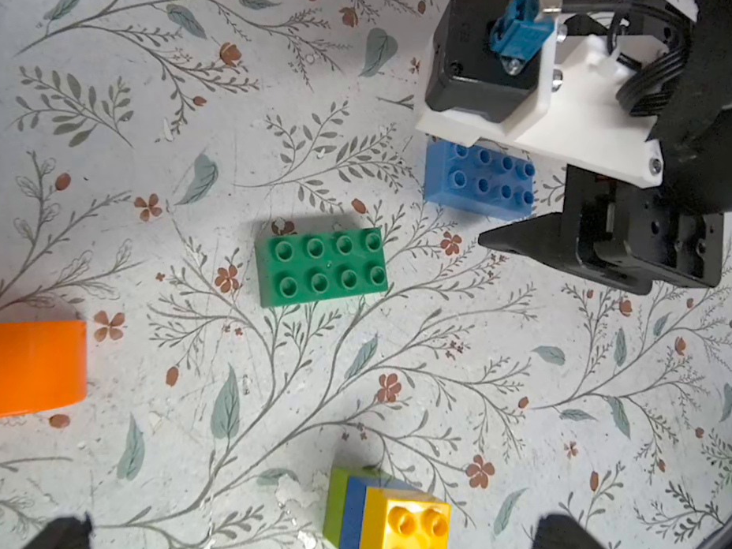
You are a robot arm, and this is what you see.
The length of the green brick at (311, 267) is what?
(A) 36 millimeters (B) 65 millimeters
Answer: (B)
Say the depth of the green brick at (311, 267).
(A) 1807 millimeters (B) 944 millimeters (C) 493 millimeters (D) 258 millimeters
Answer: (D)
